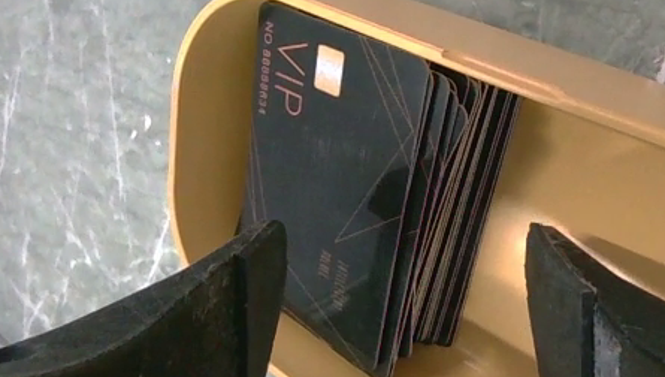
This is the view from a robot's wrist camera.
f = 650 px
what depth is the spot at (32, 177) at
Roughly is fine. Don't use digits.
thirty-seven centimetres
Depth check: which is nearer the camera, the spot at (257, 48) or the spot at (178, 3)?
the spot at (257, 48)
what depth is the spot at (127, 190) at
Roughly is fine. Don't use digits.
thirty-one centimetres
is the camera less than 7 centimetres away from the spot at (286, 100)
no
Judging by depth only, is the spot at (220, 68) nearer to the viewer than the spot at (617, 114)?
no
